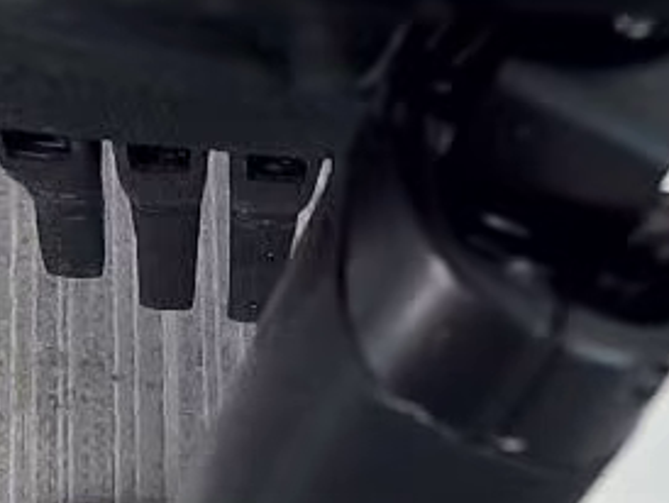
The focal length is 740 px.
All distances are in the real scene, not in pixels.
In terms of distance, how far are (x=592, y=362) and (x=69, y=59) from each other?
45mm

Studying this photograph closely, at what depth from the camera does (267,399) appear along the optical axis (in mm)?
60

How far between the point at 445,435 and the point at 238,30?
0.032 m

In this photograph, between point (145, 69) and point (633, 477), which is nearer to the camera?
point (145, 69)

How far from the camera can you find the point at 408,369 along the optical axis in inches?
2.05

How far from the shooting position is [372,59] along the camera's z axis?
55 mm

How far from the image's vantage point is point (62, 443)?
584mm

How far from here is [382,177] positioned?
5.5 centimetres

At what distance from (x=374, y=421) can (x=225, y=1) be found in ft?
0.102

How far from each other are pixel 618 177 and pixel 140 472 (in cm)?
59.7

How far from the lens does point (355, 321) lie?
54 millimetres

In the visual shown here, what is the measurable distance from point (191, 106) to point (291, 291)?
2.0 centimetres

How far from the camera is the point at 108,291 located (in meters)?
0.628

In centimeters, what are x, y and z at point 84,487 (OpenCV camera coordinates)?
(-20.5, 19.2, 57.8)

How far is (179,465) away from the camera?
601 mm

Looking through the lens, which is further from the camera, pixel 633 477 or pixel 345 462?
pixel 633 477

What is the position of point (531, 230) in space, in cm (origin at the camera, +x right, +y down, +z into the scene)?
(1.4, -0.1, 5.4)

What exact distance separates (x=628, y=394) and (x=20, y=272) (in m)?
0.630

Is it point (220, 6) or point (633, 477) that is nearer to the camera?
point (220, 6)

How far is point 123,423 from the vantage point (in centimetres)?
60.0

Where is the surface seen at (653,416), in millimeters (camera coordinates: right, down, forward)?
(206, 108, 486)
